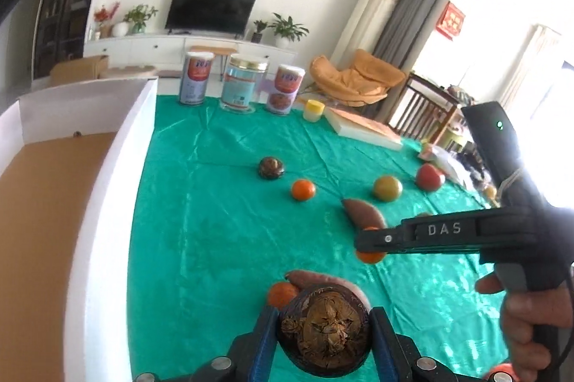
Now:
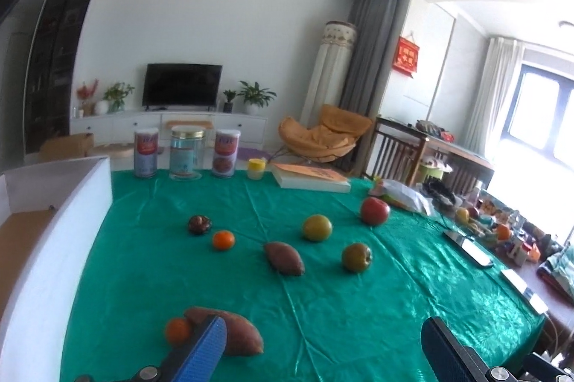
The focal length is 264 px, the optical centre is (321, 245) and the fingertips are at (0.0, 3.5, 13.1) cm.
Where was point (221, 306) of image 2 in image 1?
[314, 266]
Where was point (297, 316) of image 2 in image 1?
[384, 281]
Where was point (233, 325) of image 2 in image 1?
[346, 290]
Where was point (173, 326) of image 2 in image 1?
[278, 290]
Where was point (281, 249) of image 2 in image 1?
[365, 208]
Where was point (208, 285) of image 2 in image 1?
[296, 240]
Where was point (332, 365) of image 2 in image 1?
[416, 332]
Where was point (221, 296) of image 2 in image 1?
[312, 254]
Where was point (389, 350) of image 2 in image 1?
[453, 320]
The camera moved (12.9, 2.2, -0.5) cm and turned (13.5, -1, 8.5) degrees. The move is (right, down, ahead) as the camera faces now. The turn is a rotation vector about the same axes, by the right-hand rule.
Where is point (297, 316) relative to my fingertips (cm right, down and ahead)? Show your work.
Same point in image 1: (384, 281)
Lens distortion: small
Corrected for the turn = (384, 281) rotated by (-13.5, 1, -8.5) degrees = (402, 337)
Disparity in x = 402 - 297 = 105 px
Pixels from centre = 402 - 321 = 81 px
Depth = (focal length * move right - pixels from centre * move ahead) / disparity = (264 * 12.9 - 81 * (-0.5)) / 105 = (3405.6 - (-40.5)) / 105 = 3446.1 / 105 = 32.8 cm
Right of the camera ~ -3.1 cm
Down from the camera ~ 9.1 cm
From the fingertips = (right, down, depth) - fingertips = (-3.1, 9.1, 32.8) - (0.0, 3.5, 13.1) = (-3.1, 5.6, 19.7) cm
Between the fingers? no
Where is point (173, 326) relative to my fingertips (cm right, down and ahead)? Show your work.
Same point in image 1: (278, 290)
Lens distortion: too large to triangulate
Estimated depth ~ 22.9 cm
Right of the camera ~ -15.0 cm
Down from the camera ~ 8.3 cm
From the fingertips = (right, down, depth) - fingertips = (-15.0, 8.3, 22.9) - (0.0, 3.5, 13.1) = (-15.0, 4.8, 9.8) cm
Between the fingers? no
